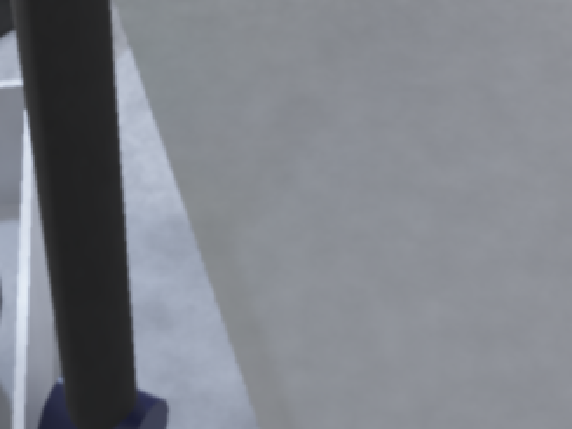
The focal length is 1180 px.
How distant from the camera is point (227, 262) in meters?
2.09

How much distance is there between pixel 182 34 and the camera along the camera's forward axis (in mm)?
2534

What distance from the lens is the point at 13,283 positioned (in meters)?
1.19

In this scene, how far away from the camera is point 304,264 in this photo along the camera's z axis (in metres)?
2.09
